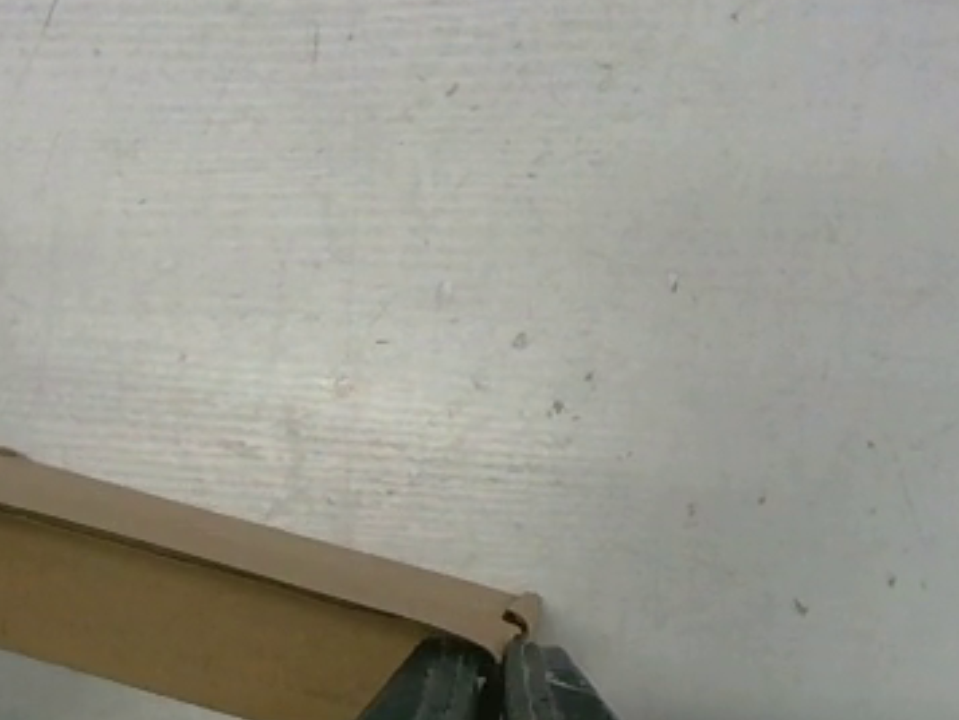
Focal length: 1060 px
Input: What lateral correction lines the TCP up with the thin brown kraft paper box at <269, 627>? (in mm) Spell it out.
Output: Left thirty millimetres
Input: Range to the thin brown kraft paper box at <269, 627>? (in mm) Spell it out.
Output: One hundred fifty-six millimetres
